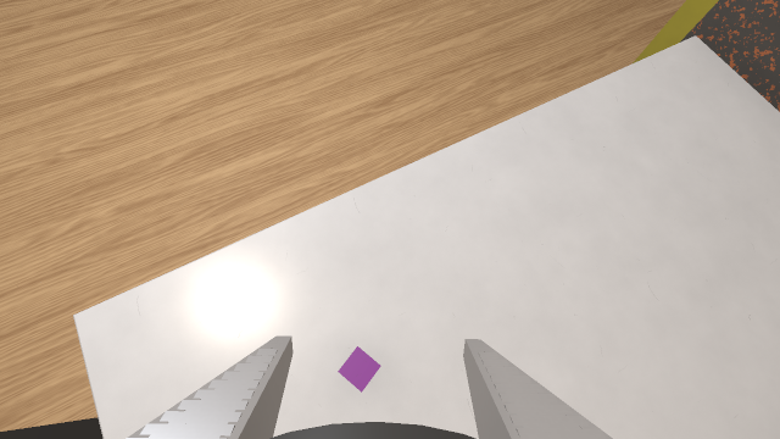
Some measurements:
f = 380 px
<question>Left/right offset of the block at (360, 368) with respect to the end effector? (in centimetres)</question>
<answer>2.1 to the left</answer>
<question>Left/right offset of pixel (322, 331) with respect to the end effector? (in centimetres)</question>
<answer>6.1 to the left</answer>
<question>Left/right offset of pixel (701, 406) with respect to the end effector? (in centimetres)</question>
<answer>31.0 to the right</answer>
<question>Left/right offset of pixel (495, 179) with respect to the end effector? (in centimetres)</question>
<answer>13.4 to the right</answer>
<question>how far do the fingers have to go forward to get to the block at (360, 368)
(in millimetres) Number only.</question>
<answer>178</answer>
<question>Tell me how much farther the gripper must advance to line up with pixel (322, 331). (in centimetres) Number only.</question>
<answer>22.1</answer>
